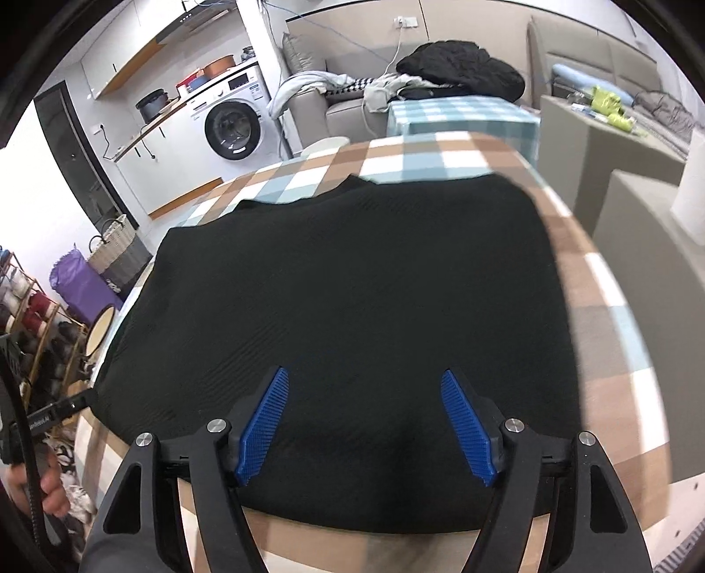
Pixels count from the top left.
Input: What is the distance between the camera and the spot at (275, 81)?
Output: around 1.414 meters
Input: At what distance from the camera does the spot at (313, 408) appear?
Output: around 0.174 meters
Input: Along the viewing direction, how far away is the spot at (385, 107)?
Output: around 1.321 meters
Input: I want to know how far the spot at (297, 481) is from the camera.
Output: around 0.144 meters
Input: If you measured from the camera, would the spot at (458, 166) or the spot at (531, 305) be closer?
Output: the spot at (531, 305)
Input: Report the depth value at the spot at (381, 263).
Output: around 0.244 meters
